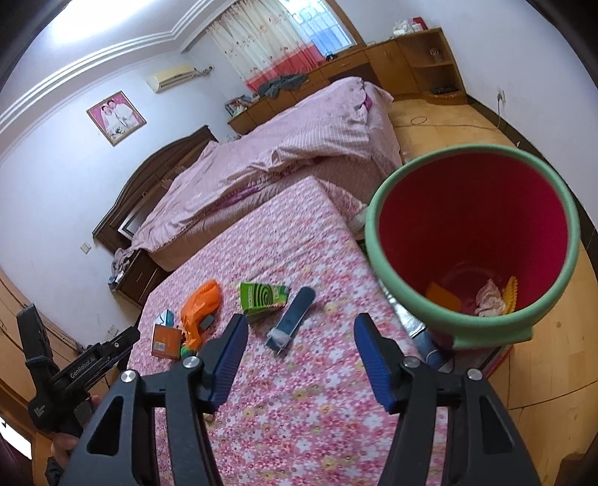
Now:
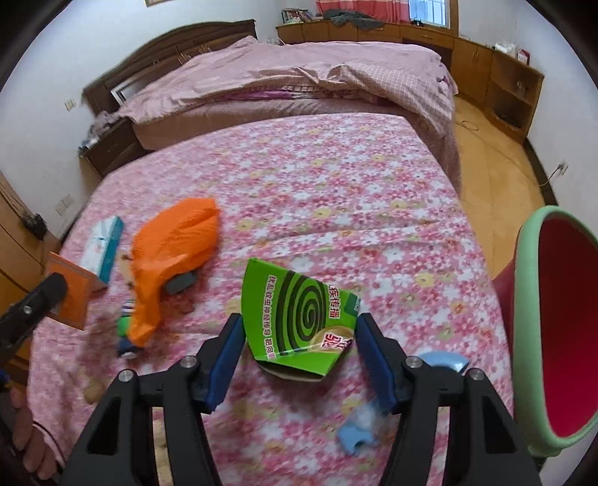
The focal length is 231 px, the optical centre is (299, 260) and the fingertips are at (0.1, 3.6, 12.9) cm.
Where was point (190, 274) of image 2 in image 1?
[211, 315]
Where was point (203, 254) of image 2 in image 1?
[215, 304]
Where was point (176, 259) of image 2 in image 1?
[200, 306]
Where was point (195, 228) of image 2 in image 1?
[207, 292]
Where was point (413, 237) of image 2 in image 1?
[299, 252]
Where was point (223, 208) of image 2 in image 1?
[221, 283]
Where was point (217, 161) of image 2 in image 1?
[213, 261]
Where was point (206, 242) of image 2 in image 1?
[214, 298]
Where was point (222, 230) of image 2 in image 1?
[222, 292]
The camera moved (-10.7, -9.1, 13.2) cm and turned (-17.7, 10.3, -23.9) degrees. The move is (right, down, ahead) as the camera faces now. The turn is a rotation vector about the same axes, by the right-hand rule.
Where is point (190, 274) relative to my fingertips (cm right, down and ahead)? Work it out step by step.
In image 1: (211, 315)
Lens distortion: small
With the camera's turn undone = (211, 315) rotated by (17.7, -10.3, 23.9) degrees = (159, 193)
Parallax in y = 193 − 274 = -81 px
Pixels from centre = 193 − 260 = -67 px
Depth = (focal length × move down − pixels from centre × move ahead) ÷ parallax = (231 × (-9.1) − (-67) × 13.2) ÷ (-81) = (-2102.1 − (-884.4)) ÷ (-81) = -1217.7 ÷ (-81) = 15.0 cm
Right of the camera ≈ -7.7 cm
Down from the camera ≈ 1.0 cm
From the fingertips = (right, down, depth) − fingertips = (-7.7, 1.0, 15.0) − (0.1, 3.6, 12.9) = (-7.8, -2.6, 2.1) cm
Between the fingers? no
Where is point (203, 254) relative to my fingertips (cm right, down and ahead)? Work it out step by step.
In image 1: (215, 304)
Lens distortion: small
With the camera's turn undone = (215, 304) rotated by (17.7, -10.3, 23.9) degrees = (167, 183)
Parallax in y = 183 − 254 = -71 px
Pixels from centre = 183 − 260 = -77 px
Depth = (focal length × move down − pixels from centre × move ahead) ÷ parallax = (231 × (-9.1) − (-77) × 13.2) ÷ (-71) = (-2102.1 − (-1016.4)) ÷ (-71) = -1085.7 ÷ (-71) = 15.3 cm
Right of the camera ≈ -6.8 cm
Down from the camera ≈ -0.4 cm
From the fingertips = (right, down, depth) − fingertips = (-6.8, -0.4, 15.3) − (0.1, 3.6, 12.9) = (-6.9, -4.0, 2.4) cm
Between the fingers? no
